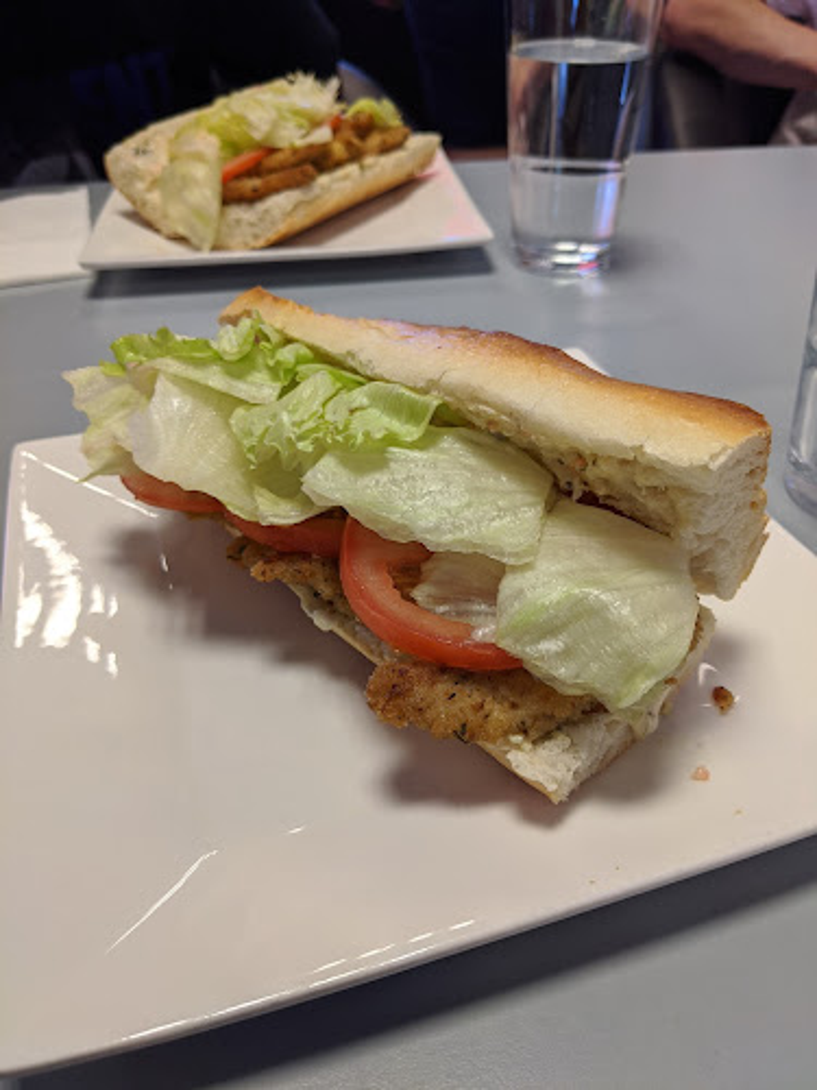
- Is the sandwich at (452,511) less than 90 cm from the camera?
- Yes
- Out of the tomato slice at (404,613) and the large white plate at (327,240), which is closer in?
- The tomato slice
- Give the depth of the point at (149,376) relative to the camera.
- 48.0 cm
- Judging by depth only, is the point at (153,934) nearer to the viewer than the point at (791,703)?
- Yes
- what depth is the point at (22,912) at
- 35.4 cm
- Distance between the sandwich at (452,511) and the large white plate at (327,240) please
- 37.6 cm
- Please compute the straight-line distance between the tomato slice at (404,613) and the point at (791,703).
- 11.4 cm
